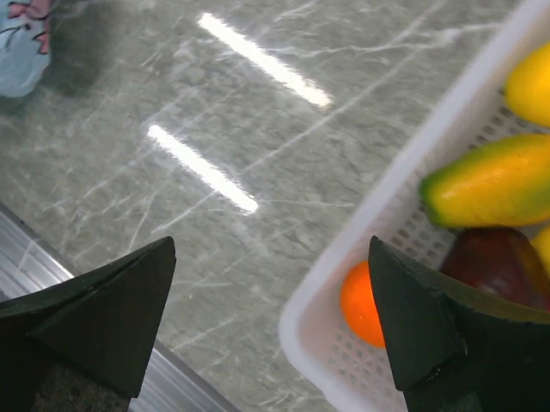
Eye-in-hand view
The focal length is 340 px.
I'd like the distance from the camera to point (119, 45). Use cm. 36.4 cm.
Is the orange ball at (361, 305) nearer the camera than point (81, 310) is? Nope.
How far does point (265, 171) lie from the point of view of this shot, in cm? 34.2 cm.
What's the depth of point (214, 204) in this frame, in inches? 14.1 in.
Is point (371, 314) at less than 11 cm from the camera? Nope.
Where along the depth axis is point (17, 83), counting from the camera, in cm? 32.6 cm.
